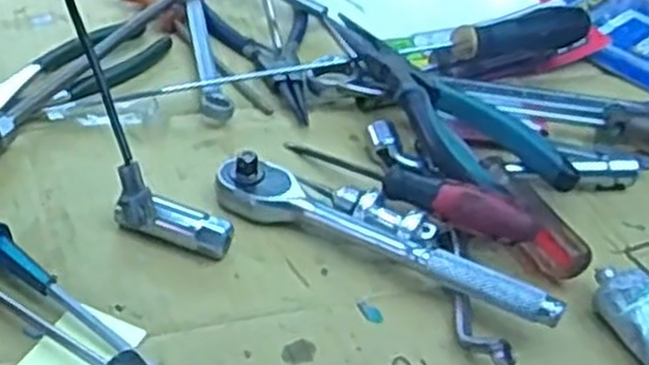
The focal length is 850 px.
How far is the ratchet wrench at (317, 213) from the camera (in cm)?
45.2
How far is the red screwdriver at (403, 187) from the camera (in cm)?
48.3
